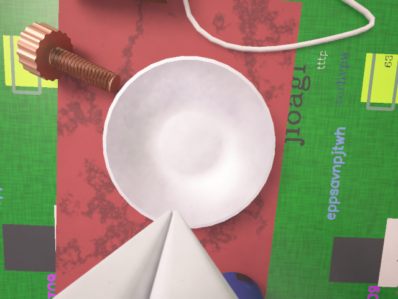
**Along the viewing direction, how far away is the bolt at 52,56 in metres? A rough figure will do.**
It's about 0.19 meters away.

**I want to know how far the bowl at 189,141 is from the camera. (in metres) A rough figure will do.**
The bowl at 189,141 sits about 0.23 meters away.

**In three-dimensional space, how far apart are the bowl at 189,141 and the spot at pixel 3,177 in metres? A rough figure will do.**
Just about 0.21 meters.

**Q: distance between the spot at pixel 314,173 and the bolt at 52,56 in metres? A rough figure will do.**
Looks like 0.29 meters.

